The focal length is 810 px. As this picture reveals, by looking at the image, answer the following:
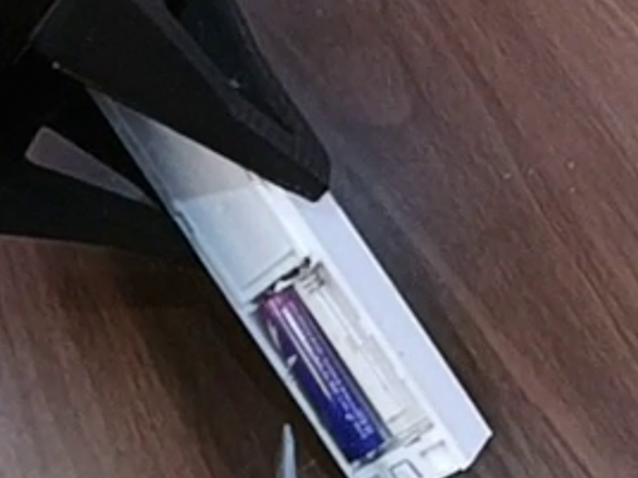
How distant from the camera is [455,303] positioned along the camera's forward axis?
22.7 cm

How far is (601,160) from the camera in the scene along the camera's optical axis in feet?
0.83

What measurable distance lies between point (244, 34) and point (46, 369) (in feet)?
0.36

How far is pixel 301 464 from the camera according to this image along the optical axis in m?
0.20

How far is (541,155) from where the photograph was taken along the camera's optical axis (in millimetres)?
252

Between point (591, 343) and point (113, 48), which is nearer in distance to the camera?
point (113, 48)

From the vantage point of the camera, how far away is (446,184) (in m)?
0.25

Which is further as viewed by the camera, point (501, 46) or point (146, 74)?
point (501, 46)

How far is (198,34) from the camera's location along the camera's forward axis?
0.606ft

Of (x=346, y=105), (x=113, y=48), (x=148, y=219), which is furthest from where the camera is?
(x=346, y=105)

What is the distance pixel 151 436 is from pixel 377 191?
0.10m

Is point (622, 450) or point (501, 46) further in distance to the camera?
point (501, 46)

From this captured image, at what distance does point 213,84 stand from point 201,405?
0.10 m

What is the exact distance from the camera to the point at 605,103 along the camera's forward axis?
0.26 metres

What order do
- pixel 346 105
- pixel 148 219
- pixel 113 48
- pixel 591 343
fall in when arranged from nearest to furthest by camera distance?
1. pixel 113 48
2. pixel 148 219
3. pixel 591 343
4. pixel 346 105

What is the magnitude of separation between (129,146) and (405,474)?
4.01 inches

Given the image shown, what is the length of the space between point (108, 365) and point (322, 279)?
7.6cm

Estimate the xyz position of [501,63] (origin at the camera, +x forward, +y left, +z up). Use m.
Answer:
(0.272, -0.063, 0.061)

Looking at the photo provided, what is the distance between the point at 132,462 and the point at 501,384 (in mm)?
102

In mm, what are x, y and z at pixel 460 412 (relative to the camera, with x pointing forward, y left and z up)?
(180, -33, -39)

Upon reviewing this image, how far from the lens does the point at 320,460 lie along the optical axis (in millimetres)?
205

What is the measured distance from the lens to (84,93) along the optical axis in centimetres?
19.8

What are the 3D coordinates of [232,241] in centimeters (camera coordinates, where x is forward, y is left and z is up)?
(18.6, 2.0, -0.1)
